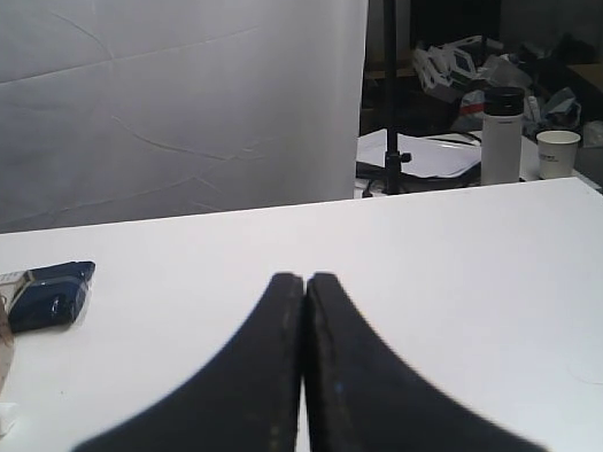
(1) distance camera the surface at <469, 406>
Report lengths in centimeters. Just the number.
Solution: 41.1
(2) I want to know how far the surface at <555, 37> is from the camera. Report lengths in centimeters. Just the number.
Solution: 371.6
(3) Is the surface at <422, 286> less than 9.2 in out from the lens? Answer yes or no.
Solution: no
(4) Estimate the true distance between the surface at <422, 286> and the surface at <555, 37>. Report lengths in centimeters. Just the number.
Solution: 376.9
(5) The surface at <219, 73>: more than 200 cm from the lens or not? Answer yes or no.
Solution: no
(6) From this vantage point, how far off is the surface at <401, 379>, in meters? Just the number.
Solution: 0.078
